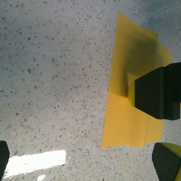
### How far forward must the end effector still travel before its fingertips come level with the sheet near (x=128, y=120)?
12.8 centimeters.

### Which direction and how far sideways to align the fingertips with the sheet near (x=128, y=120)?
7.7 centimeters right.

